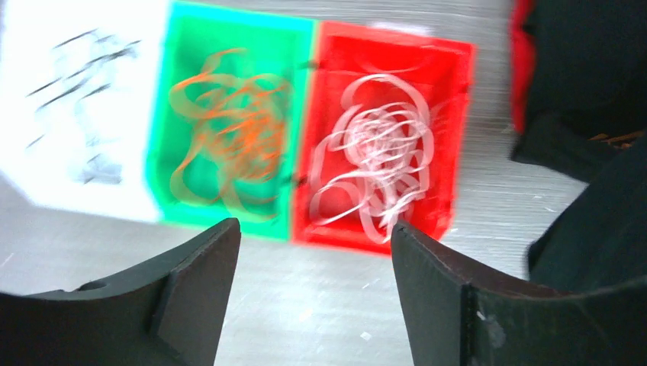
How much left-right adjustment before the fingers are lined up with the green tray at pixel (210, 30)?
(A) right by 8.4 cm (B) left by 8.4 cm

B

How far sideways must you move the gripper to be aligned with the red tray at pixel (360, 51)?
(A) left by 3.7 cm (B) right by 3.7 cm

B

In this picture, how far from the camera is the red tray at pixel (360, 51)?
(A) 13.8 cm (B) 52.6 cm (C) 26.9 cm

C

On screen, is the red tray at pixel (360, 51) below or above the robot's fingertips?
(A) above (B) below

A

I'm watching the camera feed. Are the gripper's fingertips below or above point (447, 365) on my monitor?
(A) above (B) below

A

